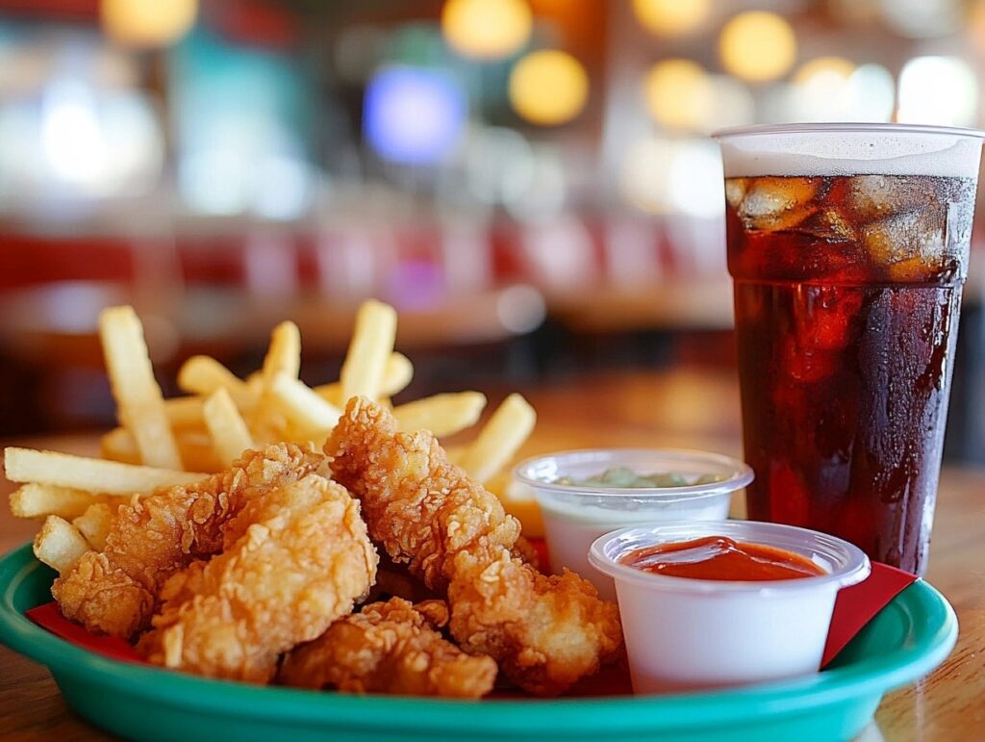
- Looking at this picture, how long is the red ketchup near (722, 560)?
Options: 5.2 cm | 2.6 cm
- 5.2 cm
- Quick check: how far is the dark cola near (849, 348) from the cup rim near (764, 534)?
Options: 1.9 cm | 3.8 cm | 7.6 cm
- 7.6 cm
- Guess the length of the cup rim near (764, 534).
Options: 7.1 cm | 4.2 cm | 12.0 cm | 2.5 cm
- 7.1 cm
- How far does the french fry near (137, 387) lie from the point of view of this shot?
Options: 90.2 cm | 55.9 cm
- 55.9 cm
